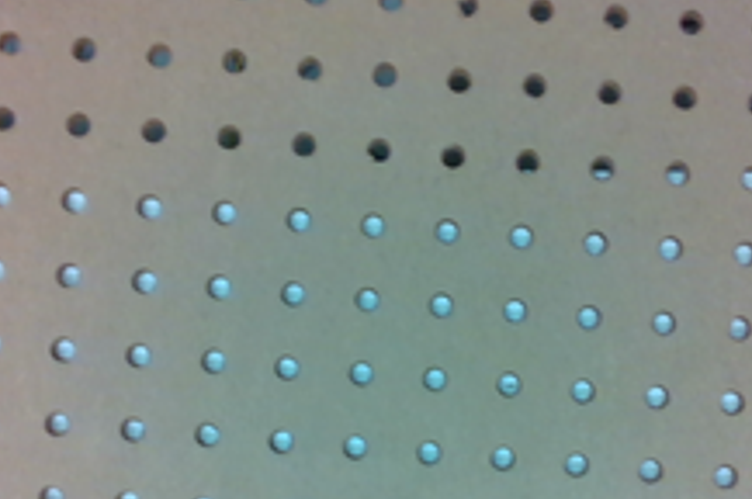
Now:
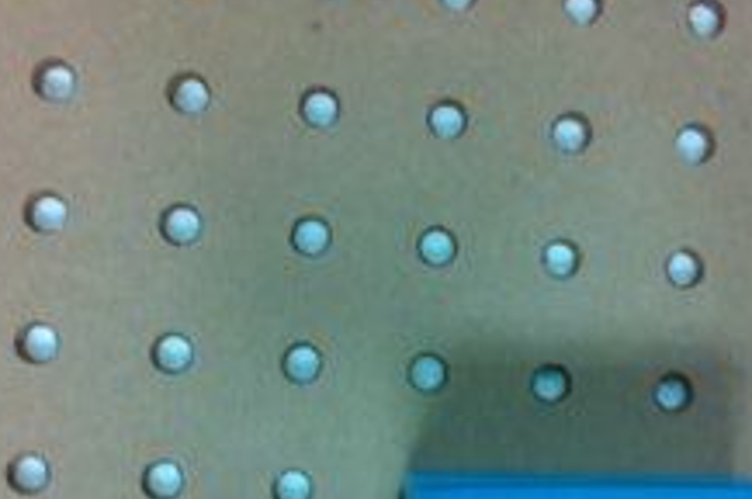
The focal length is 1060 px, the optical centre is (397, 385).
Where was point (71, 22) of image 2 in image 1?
out of view
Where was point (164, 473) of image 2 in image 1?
out of view
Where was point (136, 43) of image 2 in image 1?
out of view
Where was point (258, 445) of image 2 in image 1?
out of view
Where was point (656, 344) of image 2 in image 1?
out of view
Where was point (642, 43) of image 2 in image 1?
out of view
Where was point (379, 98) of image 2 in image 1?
out of view
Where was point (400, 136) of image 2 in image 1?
out of view
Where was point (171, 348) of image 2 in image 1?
out of view
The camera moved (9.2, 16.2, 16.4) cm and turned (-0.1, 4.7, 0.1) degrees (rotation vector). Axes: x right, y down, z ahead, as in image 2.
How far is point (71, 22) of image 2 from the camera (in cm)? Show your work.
Same point in image 1: out of view, so can't triangulate
Estimated depth ~ 20.6 cm
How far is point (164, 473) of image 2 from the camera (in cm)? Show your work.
Same point in image 1: out of view, so can't triangulate
Estimated depth ~ 21.0 cm
